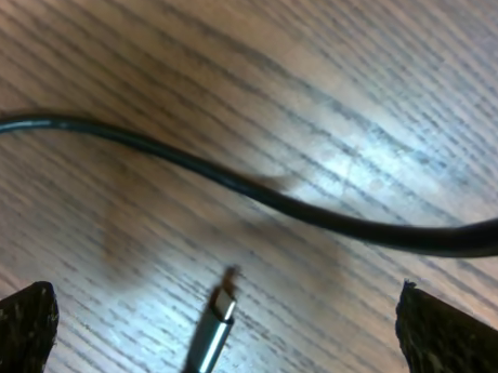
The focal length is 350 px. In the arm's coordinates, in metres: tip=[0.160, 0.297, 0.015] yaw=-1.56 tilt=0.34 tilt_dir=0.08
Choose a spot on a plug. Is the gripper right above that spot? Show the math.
Plug: pixel (212, 329)
Going straight down, the gripper lands at: (230, 268)
Gap right in the image ≈ -0.006 m
Gap up in the image ≈ -0.022 m
Image right, in the arm's axes = (cos(yaw), sin(yaw)) = (cos(-1.56), sin(-1.56)) = (0.011, -1.000)
Image up, in the arm's axes = (-sin(yaw), cos(yaw)) = (1.000, 0.011)
Move = gap right × image right + gap up × image up = -0.006 × (0.011, -1.000) + (-0.022) × (1.000, 0.011) = (-0.022, 0.006) m
New position = tip + move = (0.160, 0.297) + (-0.022, 0.006) = (0.138, 0.303) m
Length of the move = √((-0.022)² + 0.006²) = 0.023 m
Lined up (within 0.02 m)? 0.023 ≥ 0.02, so no
